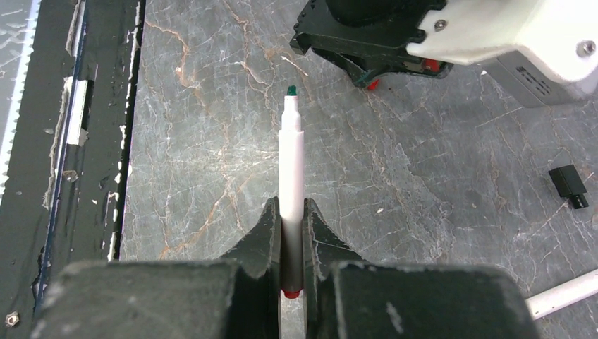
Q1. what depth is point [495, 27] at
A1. I'd estimate 125mm.

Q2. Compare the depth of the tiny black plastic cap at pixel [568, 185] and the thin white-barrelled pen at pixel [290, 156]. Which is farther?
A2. Probably the tiny black plastic cap.

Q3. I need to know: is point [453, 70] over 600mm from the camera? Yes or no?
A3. No

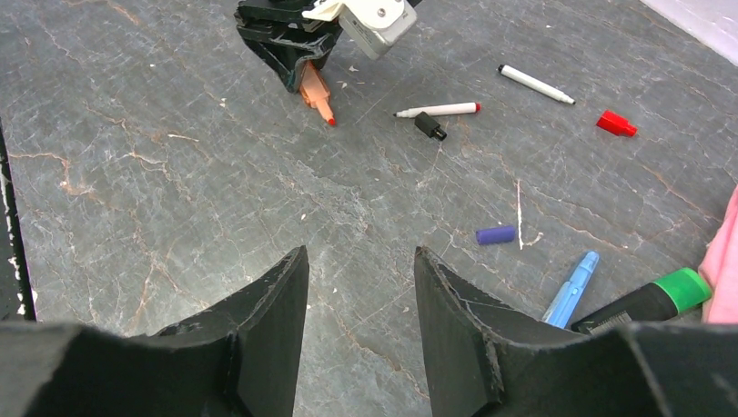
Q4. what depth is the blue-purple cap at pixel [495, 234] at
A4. I'd estimate 325mm.

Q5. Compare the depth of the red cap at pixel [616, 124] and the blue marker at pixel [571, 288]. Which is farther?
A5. Probably the red cap.

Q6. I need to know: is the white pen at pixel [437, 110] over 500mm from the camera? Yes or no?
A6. No

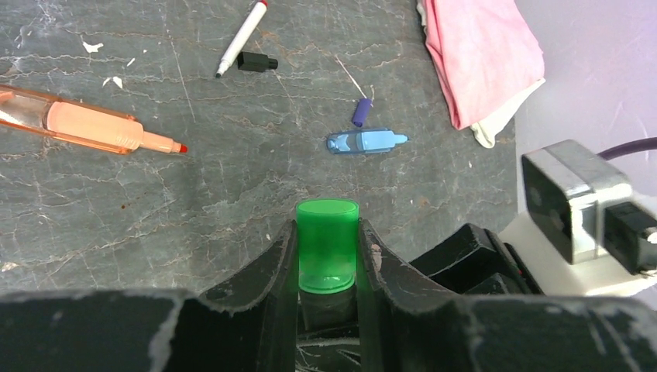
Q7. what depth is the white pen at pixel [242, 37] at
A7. I'd estimate 276mm.

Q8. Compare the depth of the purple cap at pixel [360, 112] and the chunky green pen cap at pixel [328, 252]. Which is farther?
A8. Probably the purple cap.

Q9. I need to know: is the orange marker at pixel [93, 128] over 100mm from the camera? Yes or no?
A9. Yes

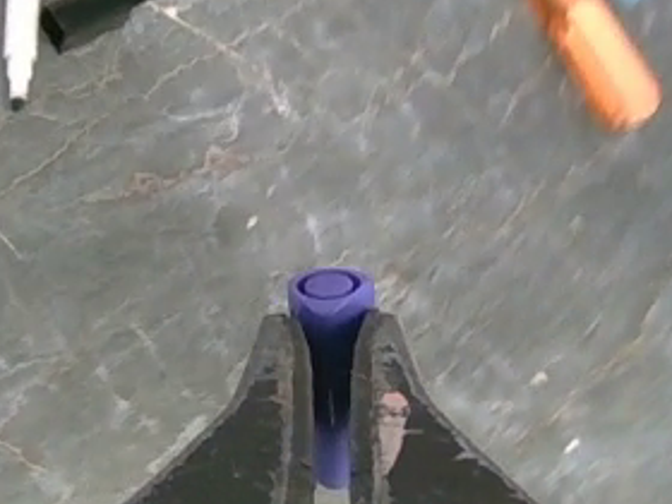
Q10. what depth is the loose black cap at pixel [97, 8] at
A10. I'd estimate 292mm.

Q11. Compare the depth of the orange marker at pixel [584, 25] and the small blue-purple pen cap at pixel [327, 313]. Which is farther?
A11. Probably the orange marker.

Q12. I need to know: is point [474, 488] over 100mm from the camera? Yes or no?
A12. No

